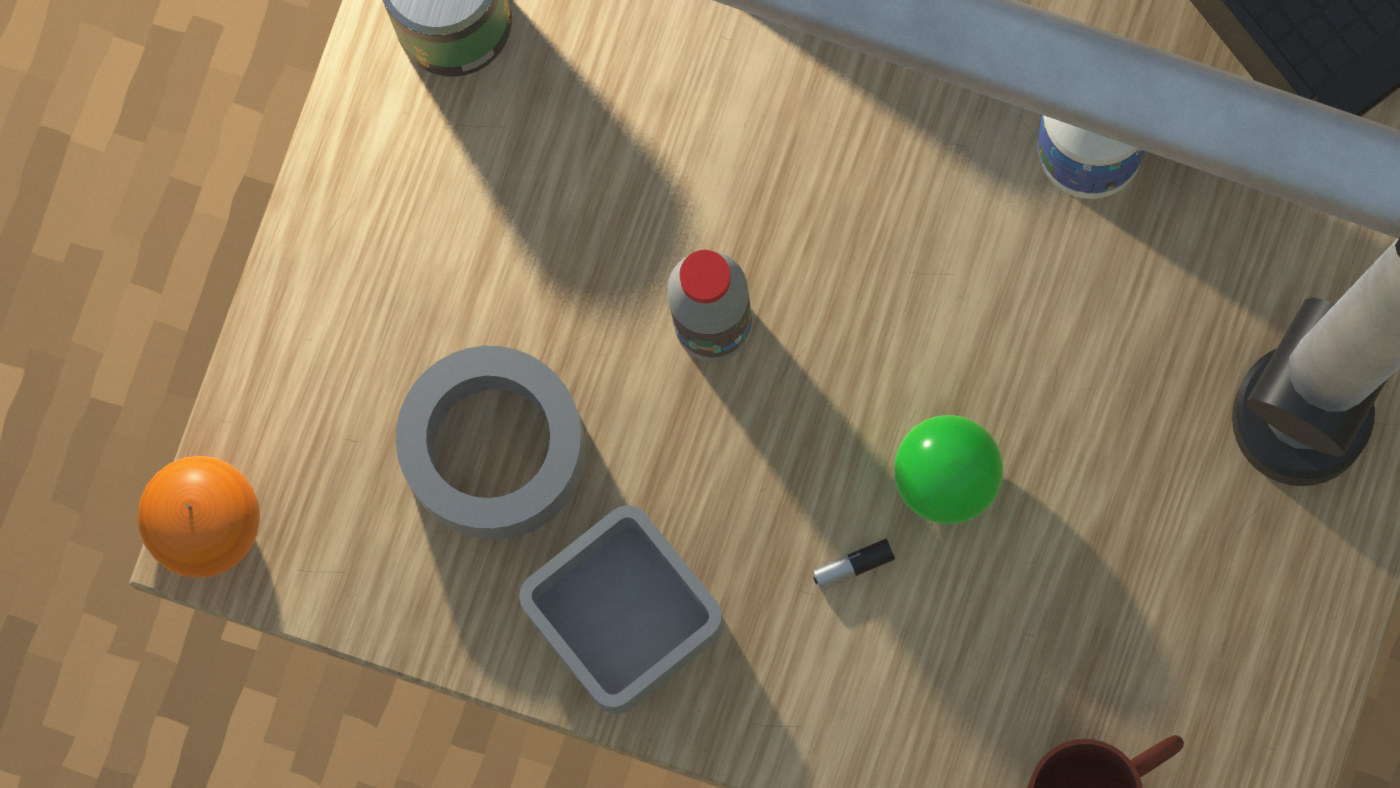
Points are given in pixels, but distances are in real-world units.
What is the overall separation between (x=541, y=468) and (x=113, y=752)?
2.759 ft

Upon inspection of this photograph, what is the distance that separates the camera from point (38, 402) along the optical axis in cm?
344.4

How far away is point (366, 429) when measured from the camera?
272.6 centimetres

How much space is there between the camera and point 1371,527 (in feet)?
8.831

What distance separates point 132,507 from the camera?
342.6 cm

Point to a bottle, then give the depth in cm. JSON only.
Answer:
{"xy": [710, 305], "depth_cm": 259.9}

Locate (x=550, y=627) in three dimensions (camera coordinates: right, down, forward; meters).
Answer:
(-0.091, 0.142, 2.657)

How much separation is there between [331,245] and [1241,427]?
57.9 cm

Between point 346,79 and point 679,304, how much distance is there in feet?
0.980

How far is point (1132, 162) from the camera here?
2.673 m

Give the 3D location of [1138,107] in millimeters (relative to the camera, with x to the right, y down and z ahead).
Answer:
(210, -138, 2098)

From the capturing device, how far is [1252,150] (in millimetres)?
2080

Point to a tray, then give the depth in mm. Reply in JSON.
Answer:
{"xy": [622, 609], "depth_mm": 2697}

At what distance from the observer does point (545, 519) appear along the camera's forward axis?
8.855 ft

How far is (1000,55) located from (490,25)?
638 millimetres

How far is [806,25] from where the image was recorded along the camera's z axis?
216.6 centimetres
